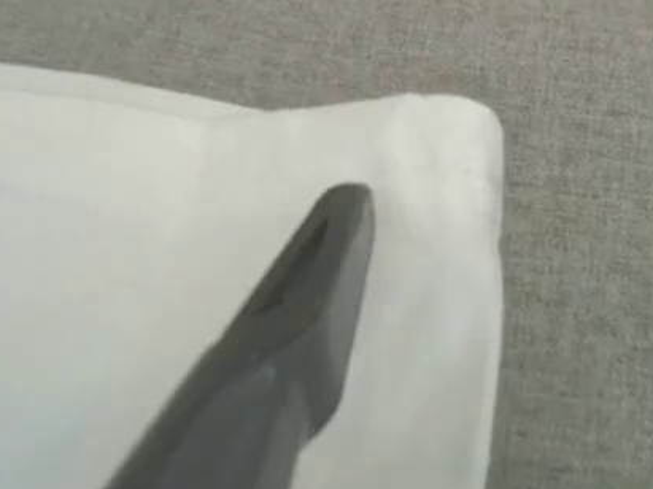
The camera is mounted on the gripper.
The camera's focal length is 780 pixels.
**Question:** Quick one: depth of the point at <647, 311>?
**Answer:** 11.3 cm

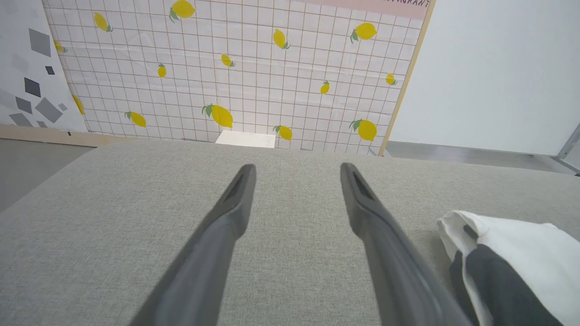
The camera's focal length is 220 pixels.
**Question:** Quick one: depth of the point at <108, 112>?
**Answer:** 89.1 cm

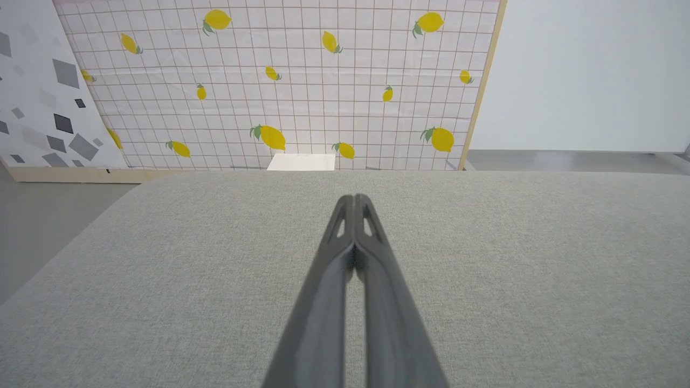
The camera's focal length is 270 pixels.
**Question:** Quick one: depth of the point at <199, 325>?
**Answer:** 21.9 cm

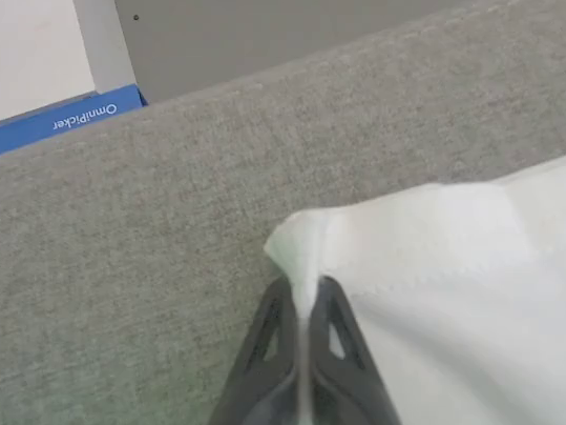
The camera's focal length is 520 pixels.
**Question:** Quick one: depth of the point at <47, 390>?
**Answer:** 10.4 cm

